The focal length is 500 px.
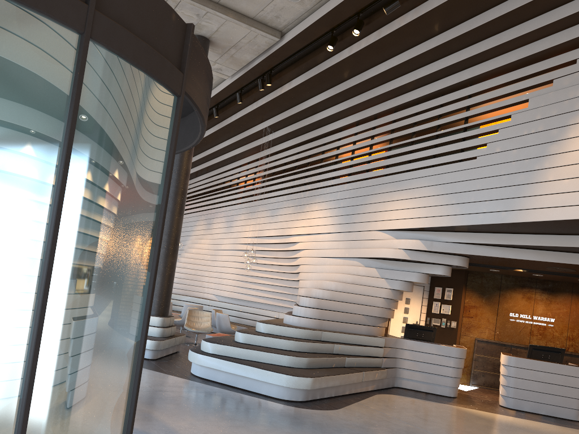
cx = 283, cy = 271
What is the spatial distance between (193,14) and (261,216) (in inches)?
235

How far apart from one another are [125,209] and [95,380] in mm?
787

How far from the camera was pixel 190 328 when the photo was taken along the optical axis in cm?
1110

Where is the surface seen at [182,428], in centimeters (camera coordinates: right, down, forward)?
(-99, 155, 491)

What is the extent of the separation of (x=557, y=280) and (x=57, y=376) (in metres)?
10.9

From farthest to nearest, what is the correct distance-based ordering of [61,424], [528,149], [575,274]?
[575,274]
[528,149]
[61,424]

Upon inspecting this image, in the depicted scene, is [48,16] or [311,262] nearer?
[48,16]

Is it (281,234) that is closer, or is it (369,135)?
(369,135)

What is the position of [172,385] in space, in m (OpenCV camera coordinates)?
(-1.51, 1.55, 6.75)

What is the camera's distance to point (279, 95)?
36.3 ft

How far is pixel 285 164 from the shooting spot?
43.4 ft

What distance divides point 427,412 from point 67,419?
6.26 m

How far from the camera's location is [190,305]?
45.9 feet

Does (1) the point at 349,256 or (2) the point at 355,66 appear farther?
(1) the point at 349,256

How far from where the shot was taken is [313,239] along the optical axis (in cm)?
1136

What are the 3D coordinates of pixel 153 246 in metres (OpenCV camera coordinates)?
(-0.66, -0.13, 2.53)

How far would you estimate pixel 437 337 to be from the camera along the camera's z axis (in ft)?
37.9

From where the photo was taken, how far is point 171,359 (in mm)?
8881

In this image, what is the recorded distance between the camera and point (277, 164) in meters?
13.5

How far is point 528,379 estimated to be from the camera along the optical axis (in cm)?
862

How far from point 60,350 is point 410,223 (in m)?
7.45

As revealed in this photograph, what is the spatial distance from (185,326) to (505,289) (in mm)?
7114

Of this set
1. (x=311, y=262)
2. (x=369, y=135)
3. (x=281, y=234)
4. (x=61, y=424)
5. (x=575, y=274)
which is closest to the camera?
(x=61, y=424)
